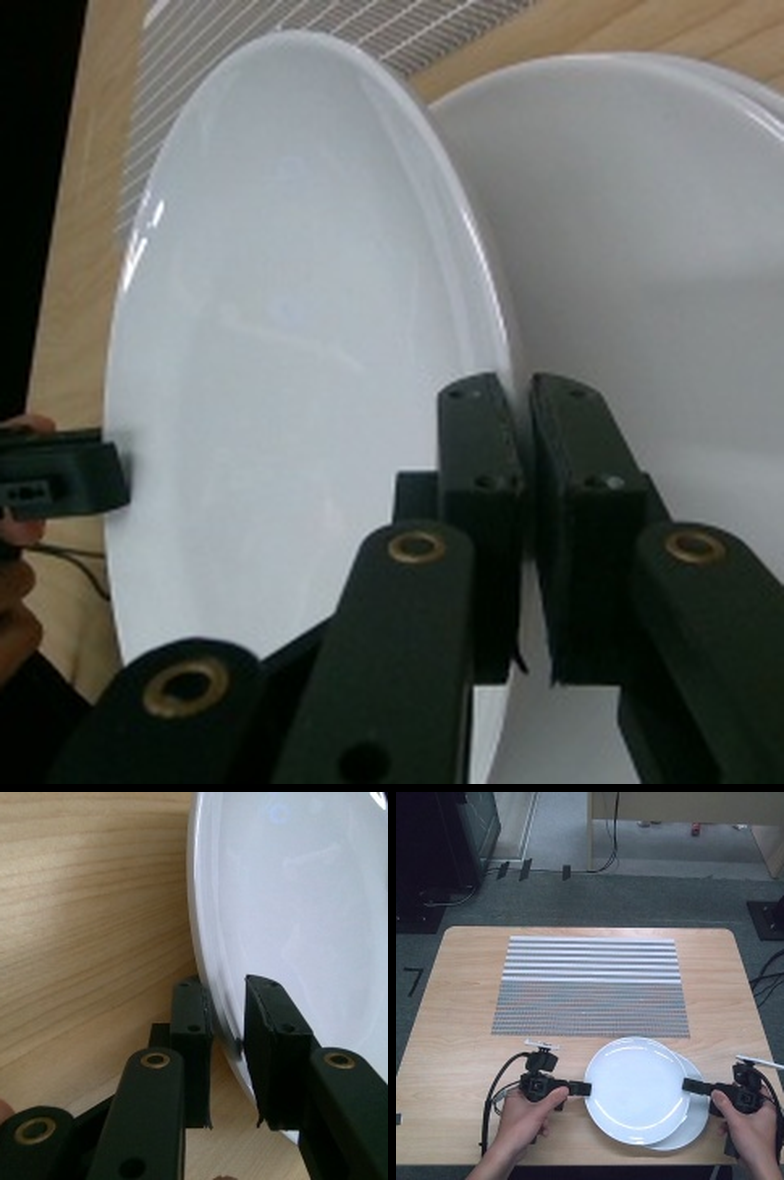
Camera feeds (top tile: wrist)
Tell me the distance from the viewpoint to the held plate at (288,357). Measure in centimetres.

20.6 cm.

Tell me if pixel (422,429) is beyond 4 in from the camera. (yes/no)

Yes

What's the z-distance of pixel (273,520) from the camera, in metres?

Roughly 0.210 m from the viewpoint.

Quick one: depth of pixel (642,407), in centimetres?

About 13.9 cm.

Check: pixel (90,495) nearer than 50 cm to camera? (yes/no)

Yes

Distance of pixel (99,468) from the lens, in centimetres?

The camera is 24.3 cm from pixel (99,468).

